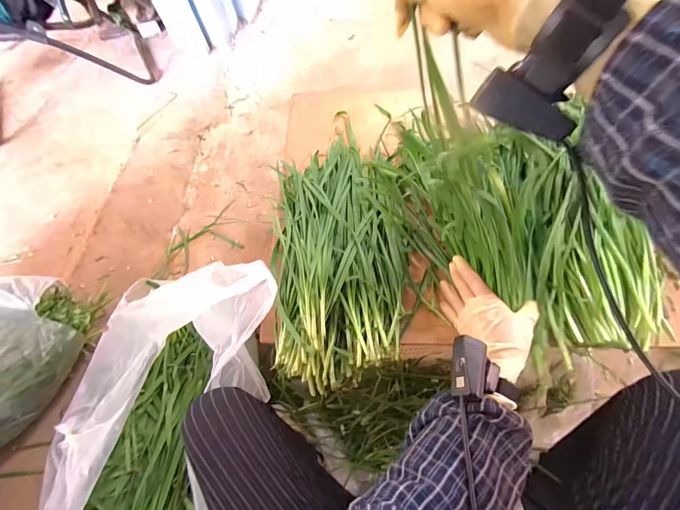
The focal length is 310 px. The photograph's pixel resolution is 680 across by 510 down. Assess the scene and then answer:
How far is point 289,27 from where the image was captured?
1.531 metres

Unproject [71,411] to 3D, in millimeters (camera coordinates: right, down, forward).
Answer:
(-525, 306, 602)

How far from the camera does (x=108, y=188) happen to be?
1135 millimetres

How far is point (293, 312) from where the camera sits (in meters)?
0.457

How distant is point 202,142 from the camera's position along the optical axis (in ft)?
4.051

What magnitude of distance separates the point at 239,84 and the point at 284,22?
49.7cm

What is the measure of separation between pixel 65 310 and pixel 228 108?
960 mm

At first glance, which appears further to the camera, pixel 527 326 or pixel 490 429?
pixel 527 326

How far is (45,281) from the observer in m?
0.783

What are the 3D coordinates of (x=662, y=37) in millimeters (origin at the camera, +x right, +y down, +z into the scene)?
(159, -107, 152)

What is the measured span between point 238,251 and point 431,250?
0.708m

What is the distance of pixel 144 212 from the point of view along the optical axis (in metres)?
1.081

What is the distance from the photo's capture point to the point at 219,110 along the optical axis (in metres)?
1.318

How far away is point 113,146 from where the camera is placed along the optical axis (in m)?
1.201

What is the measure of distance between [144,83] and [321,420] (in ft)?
4.980

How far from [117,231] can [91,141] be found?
1.553 ft

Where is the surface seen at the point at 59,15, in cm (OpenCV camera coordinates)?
(-102.4, -87.5, 112.2)

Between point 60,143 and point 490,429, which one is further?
point 60,143

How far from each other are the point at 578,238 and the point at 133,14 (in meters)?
2.171

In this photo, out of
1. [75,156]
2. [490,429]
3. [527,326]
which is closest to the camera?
[490,429]

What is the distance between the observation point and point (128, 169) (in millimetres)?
1174

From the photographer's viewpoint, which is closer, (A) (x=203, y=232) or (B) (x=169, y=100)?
(A) (x=203, y=232)

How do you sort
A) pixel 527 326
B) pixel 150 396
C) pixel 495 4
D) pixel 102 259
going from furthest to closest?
pixel 102 259
pixel 150 396
pixel 527 326
pixel 495 4
